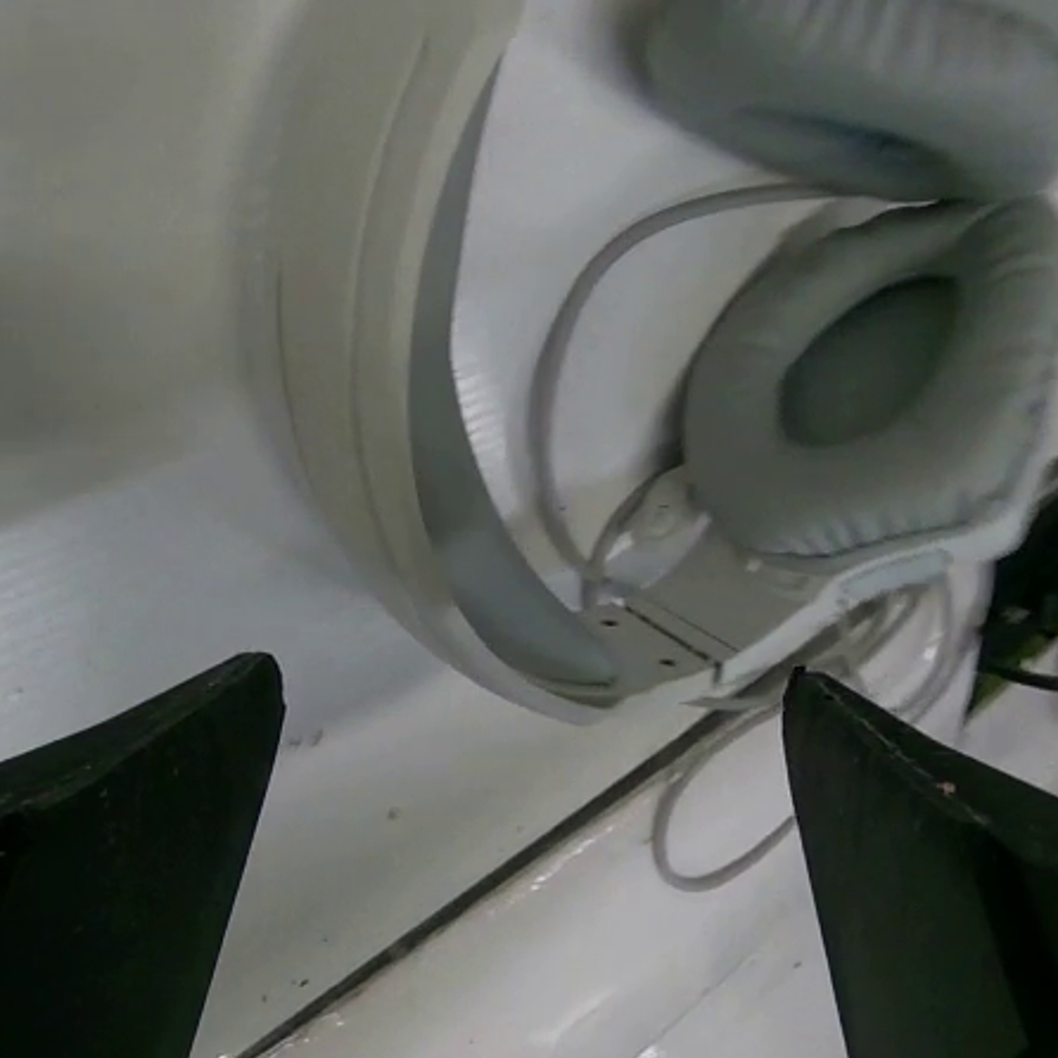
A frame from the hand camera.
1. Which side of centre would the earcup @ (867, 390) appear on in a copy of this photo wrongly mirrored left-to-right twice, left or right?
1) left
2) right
2
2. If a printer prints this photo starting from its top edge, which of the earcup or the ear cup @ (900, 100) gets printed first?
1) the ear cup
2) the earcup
1
